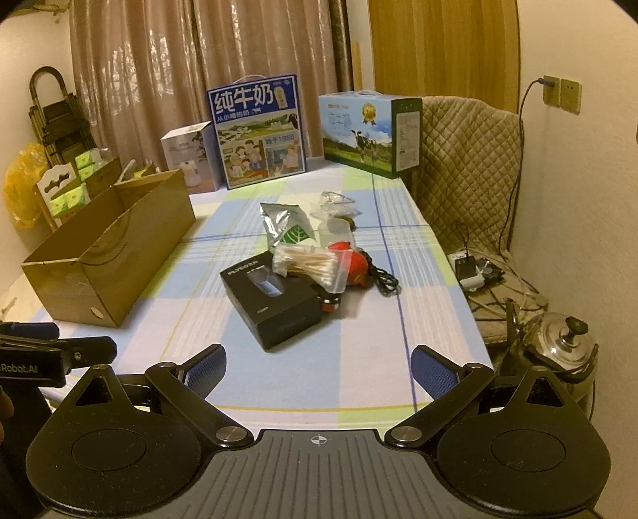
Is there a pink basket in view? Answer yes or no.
no
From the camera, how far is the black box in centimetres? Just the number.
33.3
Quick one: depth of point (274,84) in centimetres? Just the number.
62.2
